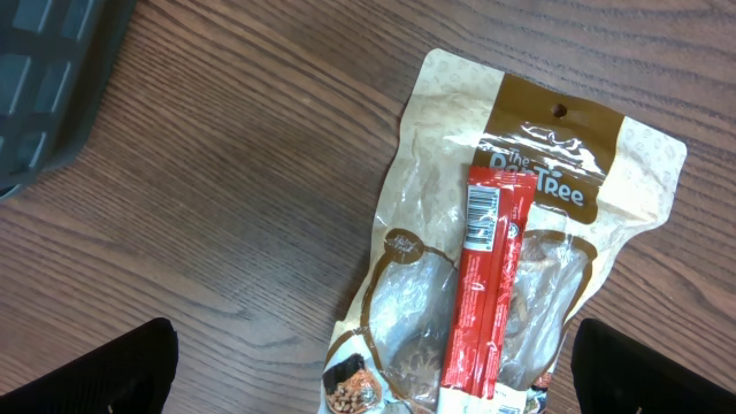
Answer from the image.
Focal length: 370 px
the surface at 251,355 distance from viewpoint: 0.254 m
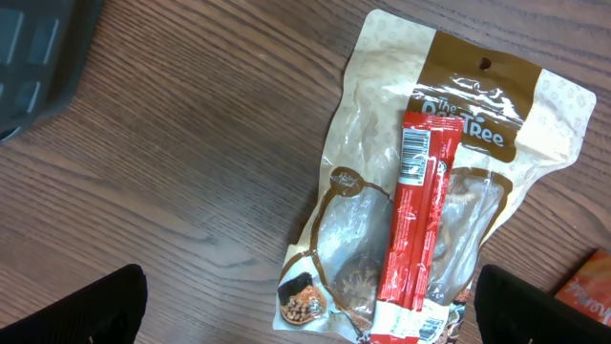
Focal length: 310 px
the red stick pack at 420,229 distance from viewpoint: 0.188 m
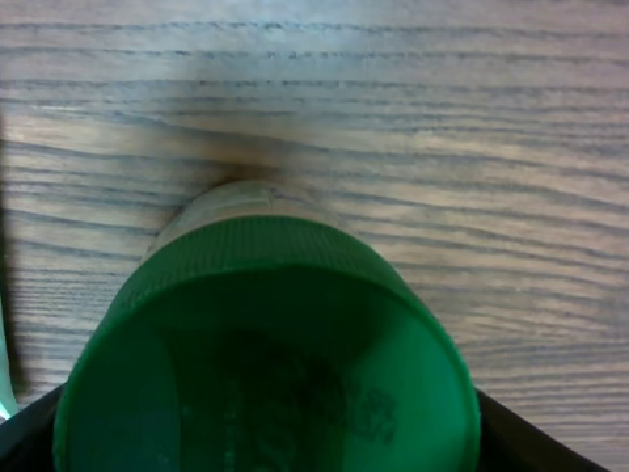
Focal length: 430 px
the surface at 590,144 distance from viewpoint: 0.152 m
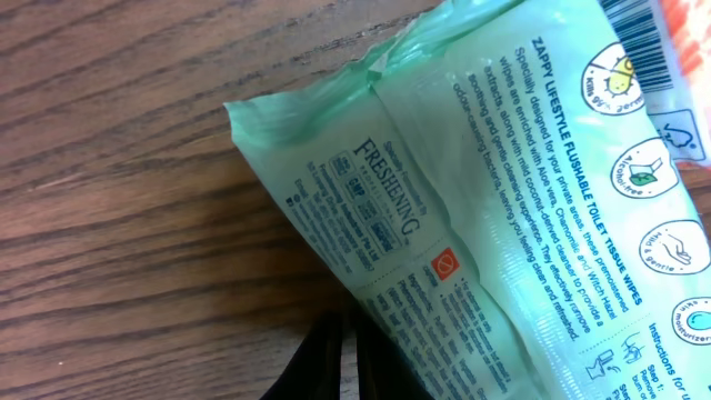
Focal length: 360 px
the surface at 69,298 distance from viewpoint: 0.098 m
